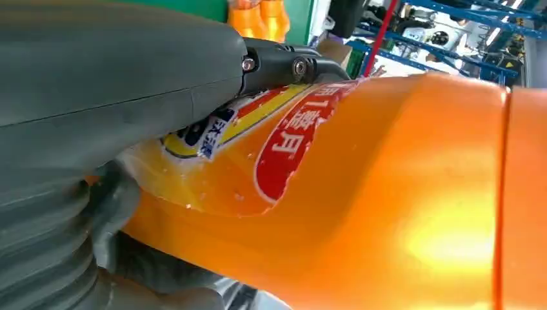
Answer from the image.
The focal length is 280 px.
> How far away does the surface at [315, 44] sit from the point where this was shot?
Approx. 38.5 in.
